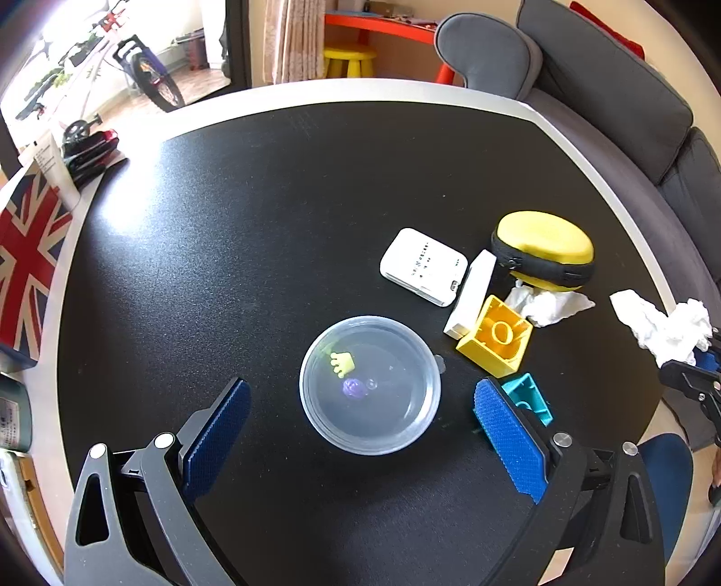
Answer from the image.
Between the point at (248,247) and the yellow block near (495,336), the more distant from the lens is the point at (248,247).
The yellow case near (542,255) sits 13.3 cm from the camera.
Looking through the camera, the teal block near (529,397) is about 12.1 cm away.
From where the picture was taken, the point at (260,395) is about 12.6 cm away.
From the camera, the point at (358,197) is more distant than the point at (177,301) by 4.9 cm.
The camera sees the point at (449,93) at a depth of 31.8 cm.
Measured from the camera, the point at (442,286) is 15.4 cm away.
